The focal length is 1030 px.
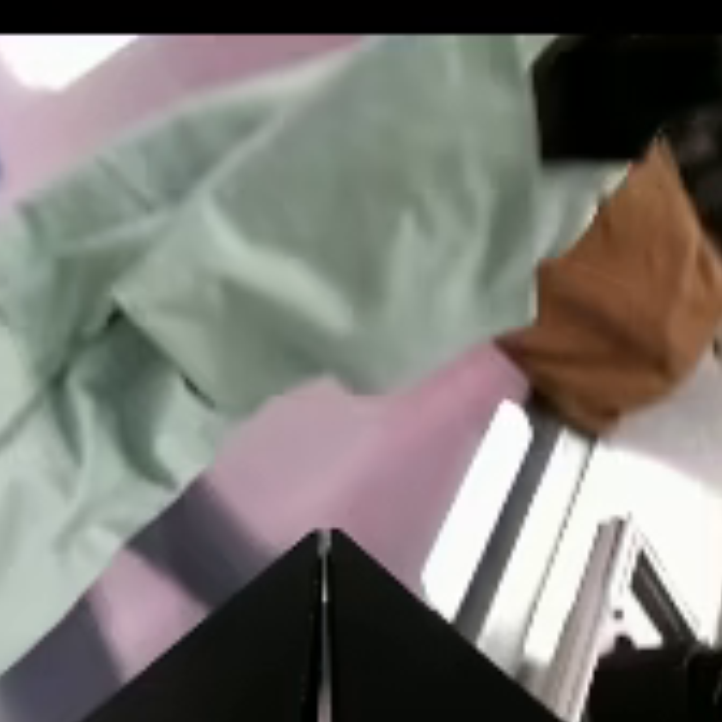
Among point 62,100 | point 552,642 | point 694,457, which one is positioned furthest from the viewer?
point 694,457

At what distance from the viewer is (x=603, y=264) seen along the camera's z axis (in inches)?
31.45

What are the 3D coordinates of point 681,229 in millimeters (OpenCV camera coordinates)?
(254, -104, 835)

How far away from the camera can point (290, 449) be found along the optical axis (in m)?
0.606

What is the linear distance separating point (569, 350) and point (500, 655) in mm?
251

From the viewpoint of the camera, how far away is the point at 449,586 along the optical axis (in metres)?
0.691

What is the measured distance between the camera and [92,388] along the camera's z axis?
0.432m

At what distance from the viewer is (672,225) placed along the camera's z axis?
829mm

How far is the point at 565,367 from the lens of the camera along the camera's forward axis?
32.75 inches

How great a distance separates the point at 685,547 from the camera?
98.2cm

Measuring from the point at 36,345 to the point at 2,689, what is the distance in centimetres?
14.8

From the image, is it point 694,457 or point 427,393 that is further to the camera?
point 694,457

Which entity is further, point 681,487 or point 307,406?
point 681,487

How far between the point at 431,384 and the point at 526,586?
167 millimetres

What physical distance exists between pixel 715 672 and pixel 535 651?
0.401 ft

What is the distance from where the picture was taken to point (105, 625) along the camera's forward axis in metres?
0.479

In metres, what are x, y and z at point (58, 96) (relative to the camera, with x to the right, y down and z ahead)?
(-0.157, -0.137, 0.536)

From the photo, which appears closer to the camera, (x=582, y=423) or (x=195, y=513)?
(x=195, y=513)

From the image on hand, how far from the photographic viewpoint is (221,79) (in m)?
0.641

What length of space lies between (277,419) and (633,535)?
399 mm

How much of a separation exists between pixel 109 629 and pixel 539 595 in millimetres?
384

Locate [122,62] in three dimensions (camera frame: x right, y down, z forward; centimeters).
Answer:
(-13.3, -16.6, 57.8)

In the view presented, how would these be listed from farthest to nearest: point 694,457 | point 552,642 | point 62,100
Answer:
point 694,457, point 552,642, point 62,100
